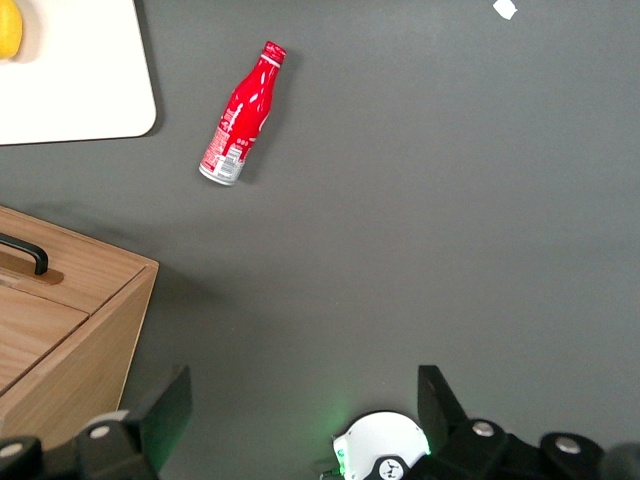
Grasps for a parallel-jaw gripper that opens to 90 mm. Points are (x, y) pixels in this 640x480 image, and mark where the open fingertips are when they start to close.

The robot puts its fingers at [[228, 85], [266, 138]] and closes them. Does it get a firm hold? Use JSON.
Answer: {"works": true}

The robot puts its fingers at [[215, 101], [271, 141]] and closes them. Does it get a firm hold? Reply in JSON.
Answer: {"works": true}

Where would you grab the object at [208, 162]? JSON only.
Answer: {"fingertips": [[222, 101], [271, 128]]}

